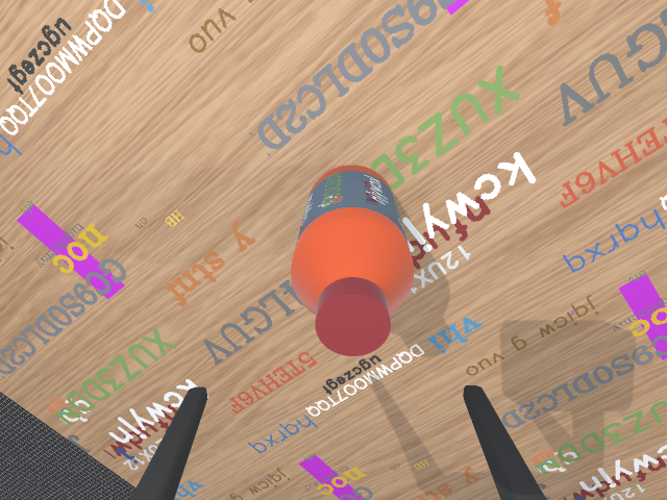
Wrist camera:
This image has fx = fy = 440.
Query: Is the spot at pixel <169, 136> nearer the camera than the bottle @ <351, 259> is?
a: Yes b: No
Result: b: No
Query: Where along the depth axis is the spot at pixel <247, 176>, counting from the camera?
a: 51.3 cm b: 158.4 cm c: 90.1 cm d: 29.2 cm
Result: d: 29.2 cm
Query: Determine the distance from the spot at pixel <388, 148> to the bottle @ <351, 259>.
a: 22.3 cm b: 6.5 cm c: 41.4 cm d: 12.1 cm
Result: d: 12.1 cm
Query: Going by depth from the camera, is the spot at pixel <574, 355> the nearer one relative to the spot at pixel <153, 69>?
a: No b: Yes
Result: a: No
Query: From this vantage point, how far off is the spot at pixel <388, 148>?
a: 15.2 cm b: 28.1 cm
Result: b: 28.1 cm
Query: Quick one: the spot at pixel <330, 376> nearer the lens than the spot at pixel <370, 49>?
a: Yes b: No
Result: b: No
